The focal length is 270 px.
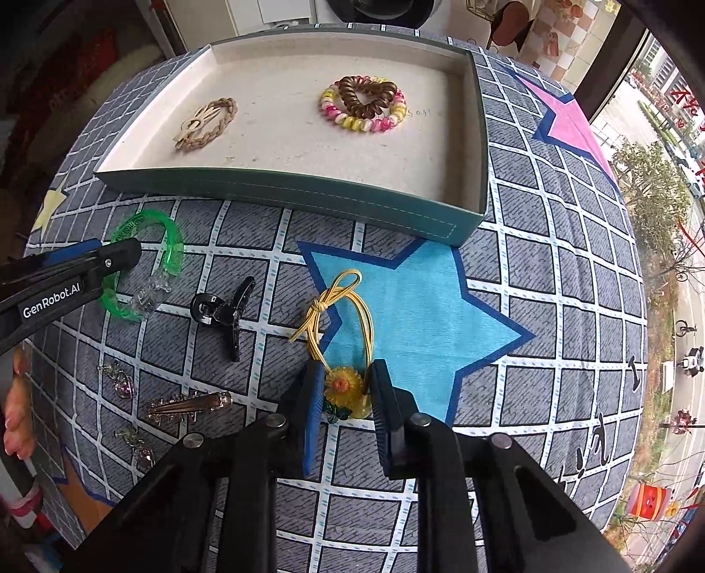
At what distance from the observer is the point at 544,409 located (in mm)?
117

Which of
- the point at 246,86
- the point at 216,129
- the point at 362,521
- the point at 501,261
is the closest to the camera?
the point at 362,521

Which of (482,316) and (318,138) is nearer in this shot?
(482,316)

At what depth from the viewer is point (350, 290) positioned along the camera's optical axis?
0.444 feet

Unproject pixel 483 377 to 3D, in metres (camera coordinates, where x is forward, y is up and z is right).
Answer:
(0.124, -0.040, 0.072)

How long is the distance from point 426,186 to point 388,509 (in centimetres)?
18.4

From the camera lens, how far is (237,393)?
0.127 m

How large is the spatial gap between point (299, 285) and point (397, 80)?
19.9cm

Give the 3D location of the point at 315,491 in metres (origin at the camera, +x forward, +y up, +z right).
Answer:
(0.114, -0.098, -0.015)

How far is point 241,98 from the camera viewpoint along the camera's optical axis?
0.578ft

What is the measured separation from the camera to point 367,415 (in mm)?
122

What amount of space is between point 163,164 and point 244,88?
0.335 feet

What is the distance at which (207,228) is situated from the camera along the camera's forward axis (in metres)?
0.148

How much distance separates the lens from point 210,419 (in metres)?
0.124

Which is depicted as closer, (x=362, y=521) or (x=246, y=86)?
(x=362, y=521)

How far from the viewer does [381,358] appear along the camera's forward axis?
129 mm

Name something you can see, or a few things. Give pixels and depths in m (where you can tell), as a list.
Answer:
- tray [309, 194]: 0.128 m
- metal hair clip [190, 406]: 0.119 m
- tan braided bracelet [207, 119]
- yellow elastic hair tie [348, 309]

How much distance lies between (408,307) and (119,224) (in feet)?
0.744
